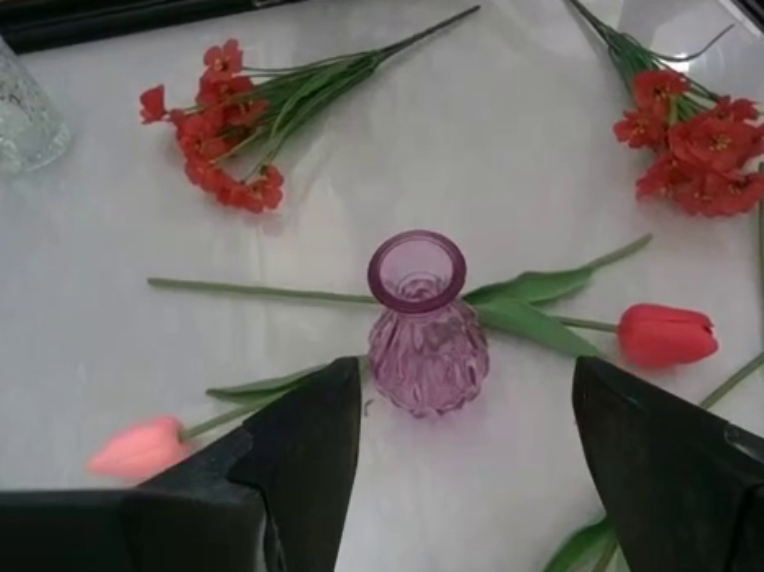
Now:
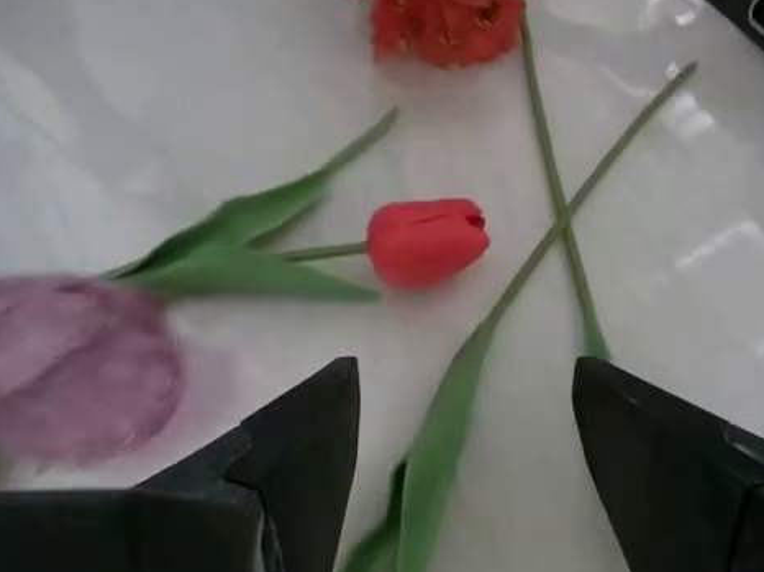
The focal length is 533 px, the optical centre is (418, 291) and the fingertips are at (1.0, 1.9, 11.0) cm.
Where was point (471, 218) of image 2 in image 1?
[706, 328]
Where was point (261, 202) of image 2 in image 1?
[546, 278]
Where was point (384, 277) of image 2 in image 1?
[626, 354]
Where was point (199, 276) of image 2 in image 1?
[491, 316]
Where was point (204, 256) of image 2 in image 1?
[504, 304]
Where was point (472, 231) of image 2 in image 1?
[707, 338]
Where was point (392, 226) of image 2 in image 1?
[646, 320]
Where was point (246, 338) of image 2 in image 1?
[517, 367]
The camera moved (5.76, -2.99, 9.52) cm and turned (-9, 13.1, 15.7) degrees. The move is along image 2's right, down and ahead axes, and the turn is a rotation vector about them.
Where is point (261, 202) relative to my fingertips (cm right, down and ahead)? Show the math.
In image 1: (546, 278)
Lens distortion: small
Corrected for the turn = (546, 278) rotated by (9, -13.1, -15.7) degrees = (405, 178)
Disparity in x = 405 - 261 = 144 px
Pixels from centre = 405 - 418 = -13 px
Depth = (focal length × move right - pixels from centre × move ahead) / disparity = (533 × 5.76 - (-13) × 9.52) / 144 = (3070.08 - (-123.76)) / 144 = 3193.84 / 144 = 22.2 cm
Right of the camera = (x - centre x) × depth / focal length = (261 - 418) × 22.2 / 533 = -6.5 cm
Down from the camera = (y - centre y) × depth / focal length = (202 - 291) × 22.2 / 533 = -3.7 cm
Offset = (right, down, depth) - fingertips = (-6.5, -3.7, 22.2) - (1.0, 1.9, 11.0) = (-7.5, -5.6, 11.2) cm
If I closed now, would that point be between the fingertips? no
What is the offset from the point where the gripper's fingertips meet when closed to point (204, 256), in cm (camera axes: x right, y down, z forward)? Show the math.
In image 1: (504, 304)
Lens distortion: small
Corrected for the turn = (504, 304) rotated by (9, -13.1, -15.7) degrees = (372, 214)
Disparity in x = 372 - 204 = 168 px
Pixels from centre = 372 - 418 = -46 px
Depth = (focal length × move right - pixels from centre × move ahead) / disparity = (533 × 5.76 - (-46) × 9.52) / 168 = (3070.08 - (-437.92)) / 168 = 3508 / 168 = 20.9 cm
Right of the camera = (x - centre x) × depth / focal length = (204 - 418) × 20.9 / 533 = -8.4 cm
Down from the camera = (y - centre y) × depth / focal length = (256 - 291) × 20.9 / 533 = -1.4 cm
Offset = (right, down, depth) - fingertips = (-8.4, -1.4, 20.9) - (1.0, 1.9, 11.0) = (-9.4, -3.3, 9.9) cm
If I closed now, would that point be between the fingertips? no
